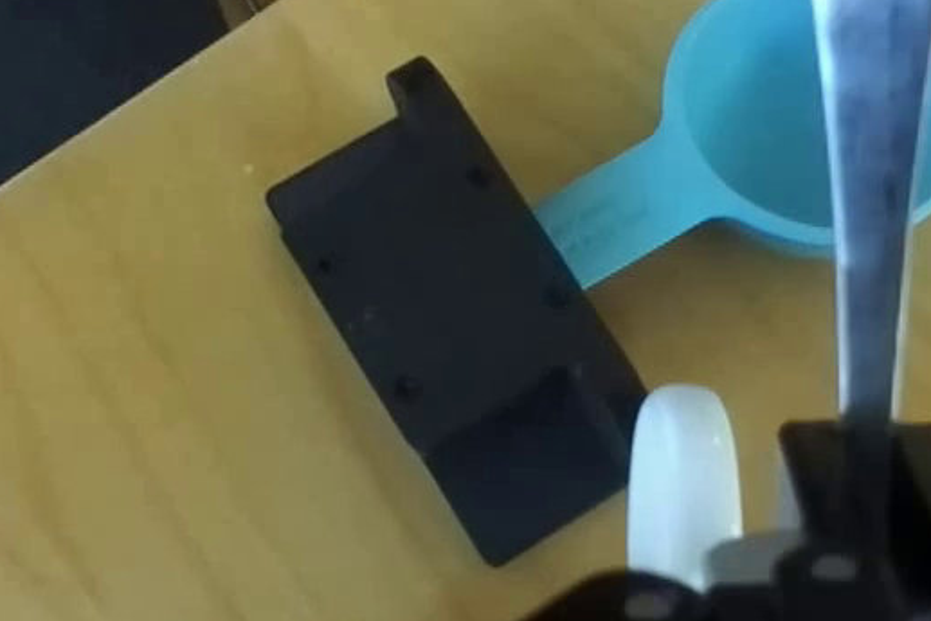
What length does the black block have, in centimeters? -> 9.9
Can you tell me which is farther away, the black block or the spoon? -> black block
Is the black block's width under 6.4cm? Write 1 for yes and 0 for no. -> 1
